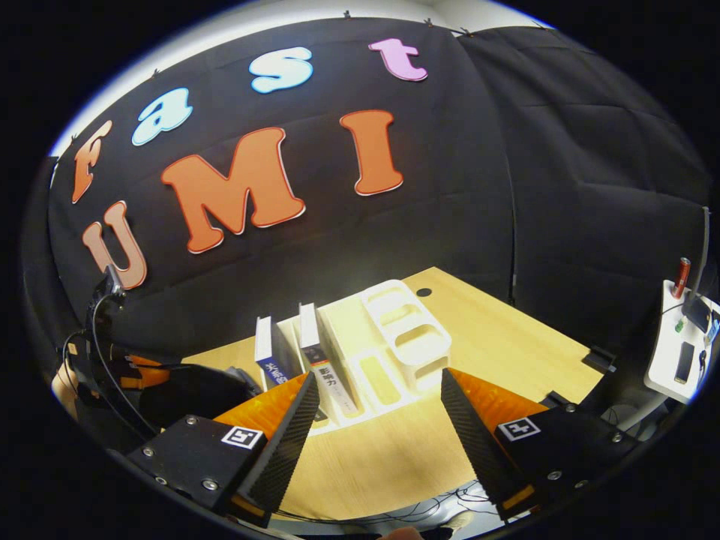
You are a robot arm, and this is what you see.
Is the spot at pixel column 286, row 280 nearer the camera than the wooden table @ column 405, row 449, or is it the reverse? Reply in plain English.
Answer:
The wooden table @ column 405, row 449.
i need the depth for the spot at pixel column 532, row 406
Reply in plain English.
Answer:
Around 7.1 cm.
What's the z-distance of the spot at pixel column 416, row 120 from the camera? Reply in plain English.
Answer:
The spot at pixel column 416, row 120 sits about 64.0 cm away.
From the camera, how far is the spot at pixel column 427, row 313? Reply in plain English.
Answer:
44.9 cm.
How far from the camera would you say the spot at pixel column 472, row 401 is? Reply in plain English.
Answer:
The depth is 9.1 cm.
